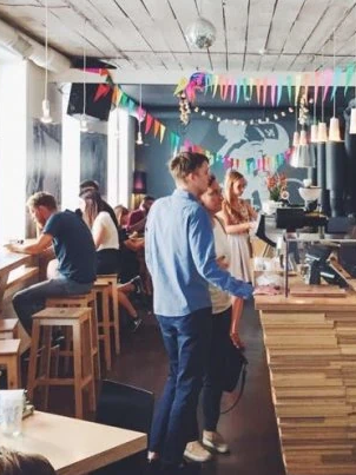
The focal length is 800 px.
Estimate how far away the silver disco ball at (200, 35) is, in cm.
585.2
